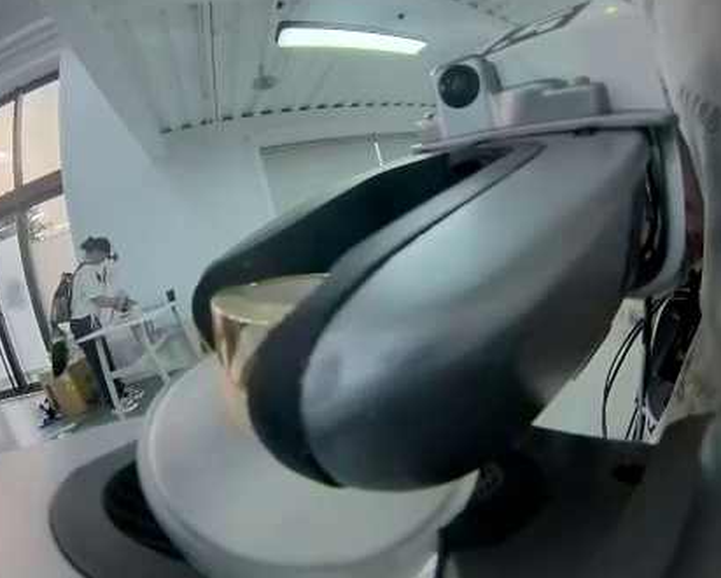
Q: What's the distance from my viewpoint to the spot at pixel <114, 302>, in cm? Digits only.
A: 150
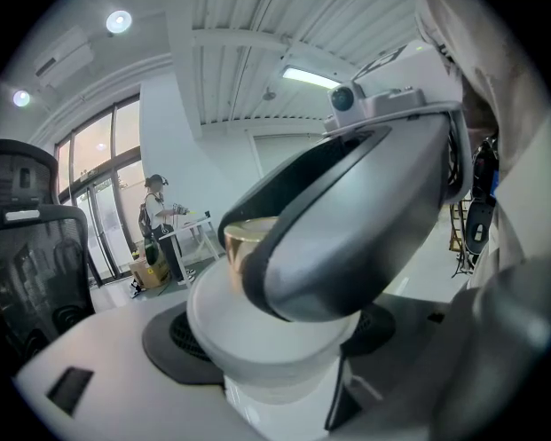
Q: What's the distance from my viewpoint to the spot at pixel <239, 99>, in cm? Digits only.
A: 181
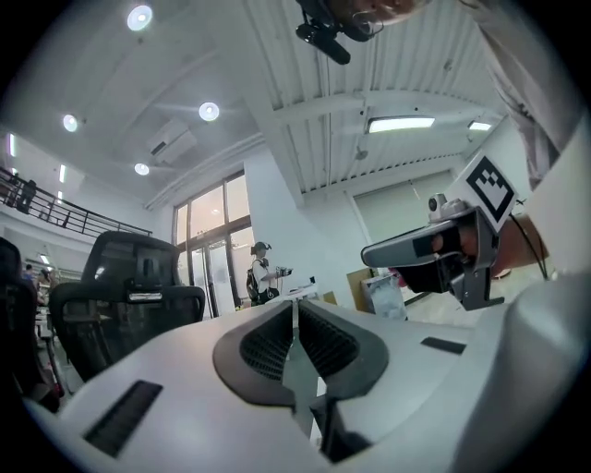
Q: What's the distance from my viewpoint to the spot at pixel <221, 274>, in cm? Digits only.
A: 335
